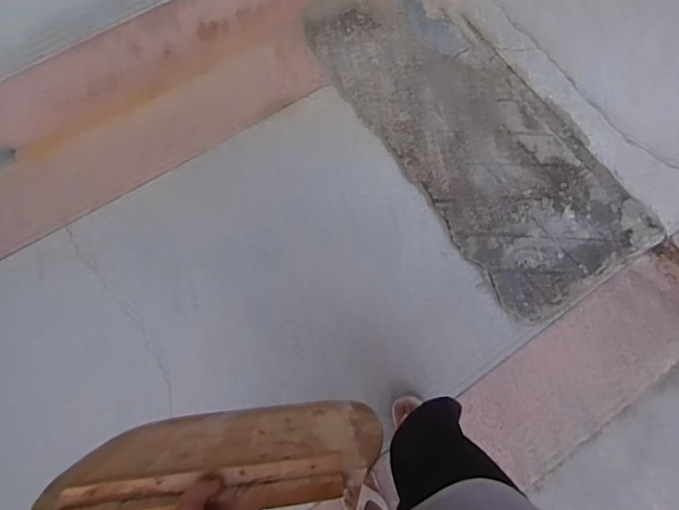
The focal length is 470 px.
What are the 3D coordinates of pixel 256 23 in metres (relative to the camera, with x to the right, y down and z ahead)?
(-0.320, -0.898, 1.813)

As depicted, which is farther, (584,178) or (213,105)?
(213,105)

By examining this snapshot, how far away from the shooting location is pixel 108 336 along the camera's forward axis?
1.588 metres

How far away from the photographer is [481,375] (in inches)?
58.85

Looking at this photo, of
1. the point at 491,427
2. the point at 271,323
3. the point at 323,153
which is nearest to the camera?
the point at 491,427

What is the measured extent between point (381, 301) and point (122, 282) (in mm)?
870

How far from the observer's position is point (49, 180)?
69.15 inches

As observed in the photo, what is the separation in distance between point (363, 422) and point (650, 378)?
1.173 m

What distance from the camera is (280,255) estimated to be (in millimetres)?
1659

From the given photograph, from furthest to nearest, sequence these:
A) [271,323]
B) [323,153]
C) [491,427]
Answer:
[323,153], [271,323], [491,427]

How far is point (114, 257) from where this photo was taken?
1695 millimetres

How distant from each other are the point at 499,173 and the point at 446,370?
2.270ft

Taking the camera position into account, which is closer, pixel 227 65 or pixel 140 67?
pixel 140 67

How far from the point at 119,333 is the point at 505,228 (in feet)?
4.296

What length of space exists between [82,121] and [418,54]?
1.239m

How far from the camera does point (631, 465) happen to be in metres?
1.416

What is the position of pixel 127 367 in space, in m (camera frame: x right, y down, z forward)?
(-0.652, 0.345, 1.546)

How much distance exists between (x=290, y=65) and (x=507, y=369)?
1.385 metres

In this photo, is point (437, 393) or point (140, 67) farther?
point (140, 67)

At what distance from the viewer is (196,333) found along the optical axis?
1.584 m

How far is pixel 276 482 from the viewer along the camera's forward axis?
56.3 centimetres

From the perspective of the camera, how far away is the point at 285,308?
5.290 ft

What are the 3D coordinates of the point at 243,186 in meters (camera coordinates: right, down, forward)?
(-0.352, -0.254, 1.769)
